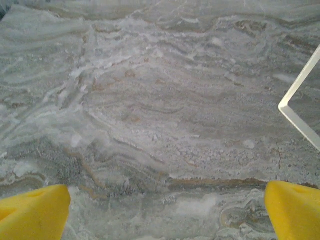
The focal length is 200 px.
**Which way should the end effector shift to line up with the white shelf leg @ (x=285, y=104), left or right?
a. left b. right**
b

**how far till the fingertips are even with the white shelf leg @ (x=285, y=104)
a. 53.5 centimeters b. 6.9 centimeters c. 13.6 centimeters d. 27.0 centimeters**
c

